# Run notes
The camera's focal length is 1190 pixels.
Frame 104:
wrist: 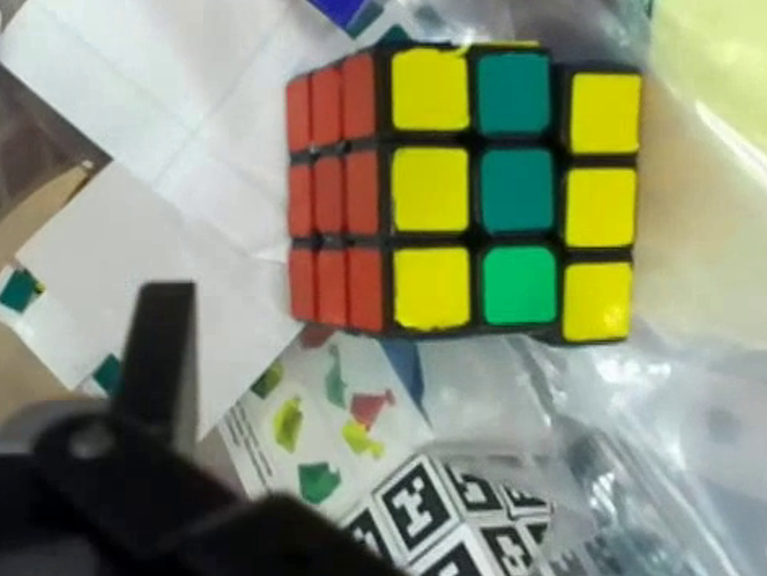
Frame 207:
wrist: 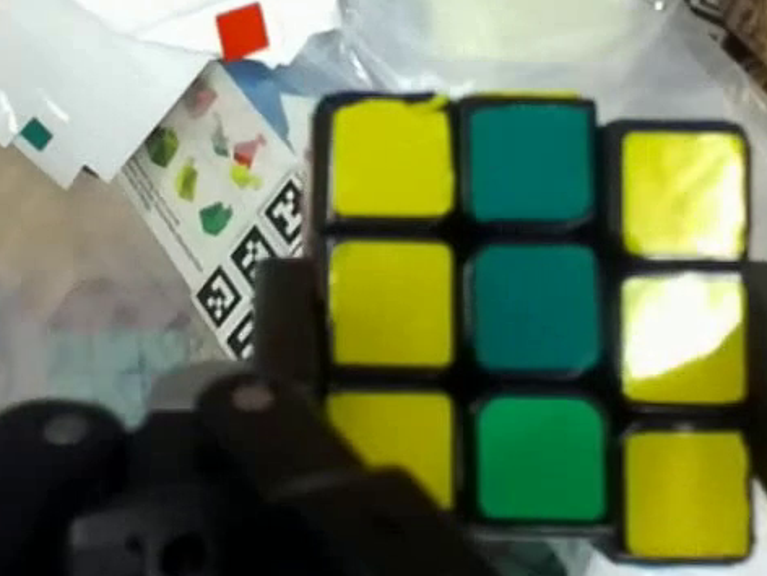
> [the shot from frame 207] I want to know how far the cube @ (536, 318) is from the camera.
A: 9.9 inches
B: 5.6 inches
B
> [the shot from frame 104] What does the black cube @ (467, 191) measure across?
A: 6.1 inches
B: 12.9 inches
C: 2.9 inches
C
